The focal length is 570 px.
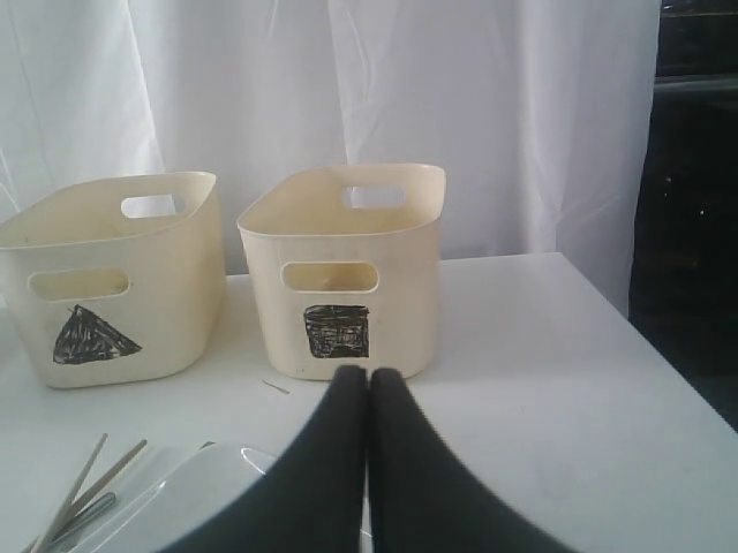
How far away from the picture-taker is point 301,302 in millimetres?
492

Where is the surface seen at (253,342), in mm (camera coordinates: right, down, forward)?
(-124, 93, 615)

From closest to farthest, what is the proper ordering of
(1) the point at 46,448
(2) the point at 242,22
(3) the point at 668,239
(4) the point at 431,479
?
(4) the point at 431,479, (1) the point at 46,448, (2) the point at 242,22, (3) the point at 668,239

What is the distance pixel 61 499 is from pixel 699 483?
444 mm

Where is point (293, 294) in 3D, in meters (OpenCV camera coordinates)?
(-0.064, 0.032, 0.487)

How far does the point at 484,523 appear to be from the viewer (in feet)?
0.21

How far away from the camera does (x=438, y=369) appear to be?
534mm

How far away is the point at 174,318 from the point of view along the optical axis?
1.777 ft

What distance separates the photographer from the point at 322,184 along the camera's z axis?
672mm

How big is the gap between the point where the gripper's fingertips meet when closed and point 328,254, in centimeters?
34.1

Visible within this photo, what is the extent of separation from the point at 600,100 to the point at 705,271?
3.920ft

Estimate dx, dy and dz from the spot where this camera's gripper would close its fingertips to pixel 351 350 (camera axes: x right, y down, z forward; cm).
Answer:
(-1.4, 5.3, 39.1)

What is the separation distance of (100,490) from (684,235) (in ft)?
5.33

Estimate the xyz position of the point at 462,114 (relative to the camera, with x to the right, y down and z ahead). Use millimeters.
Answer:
(123, -184, 739)

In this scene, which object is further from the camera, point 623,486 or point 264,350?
point 264,350

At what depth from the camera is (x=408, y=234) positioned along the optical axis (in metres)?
0.46

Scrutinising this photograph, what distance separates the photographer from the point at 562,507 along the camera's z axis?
1.212 ft

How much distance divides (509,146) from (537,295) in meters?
0.21

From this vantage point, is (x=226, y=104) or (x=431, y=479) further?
(x=226, y=104)

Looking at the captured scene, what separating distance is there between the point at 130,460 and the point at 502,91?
1.922ft

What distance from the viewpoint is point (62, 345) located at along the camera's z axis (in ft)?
1.73

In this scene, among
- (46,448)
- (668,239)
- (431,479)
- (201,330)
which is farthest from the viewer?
(668,239)

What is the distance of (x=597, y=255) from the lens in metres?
0.79

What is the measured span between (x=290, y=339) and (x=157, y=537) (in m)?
0.19

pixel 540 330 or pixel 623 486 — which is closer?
pixel 623 486

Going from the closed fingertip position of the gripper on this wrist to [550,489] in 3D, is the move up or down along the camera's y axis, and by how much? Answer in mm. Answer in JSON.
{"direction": "down", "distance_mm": 124}

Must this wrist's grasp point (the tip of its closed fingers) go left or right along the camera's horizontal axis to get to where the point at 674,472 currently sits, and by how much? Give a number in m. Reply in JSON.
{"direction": "right", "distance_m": 0.207}
